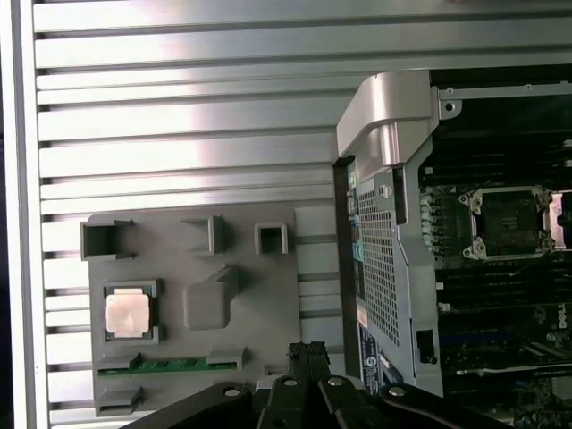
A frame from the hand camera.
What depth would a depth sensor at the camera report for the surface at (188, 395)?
roughly 0.365 m
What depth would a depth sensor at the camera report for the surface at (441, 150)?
roughly 0.364 m
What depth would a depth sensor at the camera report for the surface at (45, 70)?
roughly 0.384 m
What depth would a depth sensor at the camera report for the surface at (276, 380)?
roughly 0.112 m
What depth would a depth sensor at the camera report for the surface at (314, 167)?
roughly 0.384 m
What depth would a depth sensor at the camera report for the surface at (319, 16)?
roughly 0.390 m
